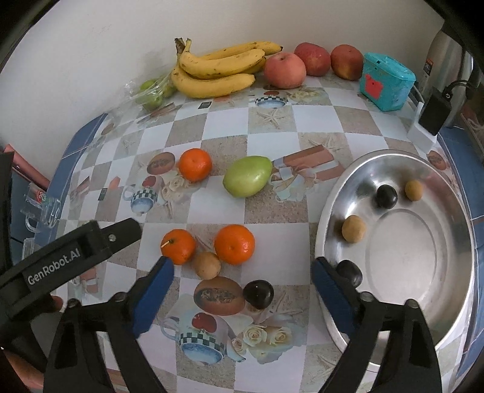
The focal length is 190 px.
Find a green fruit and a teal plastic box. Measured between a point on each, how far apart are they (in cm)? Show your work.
Green fruit: pixel (249, 173), depth ≈ 17.7 cm
Teal plastic box: pixel (377, 83), depth ≈ 18.5 cm
Difference in the image plane ≈ 26.8 cm
Depth difference = 18.5 − 17.7 = 0.8 cm
Straight-line distance = √(difference in the image plane² + depth difference²) = √(26.8² + 0.8²) = 26.8 cm
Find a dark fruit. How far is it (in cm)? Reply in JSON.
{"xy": [257, 292], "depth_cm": 14.5}
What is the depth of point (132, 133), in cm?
31.1
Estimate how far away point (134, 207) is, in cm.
23.7
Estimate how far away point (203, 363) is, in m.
0.14
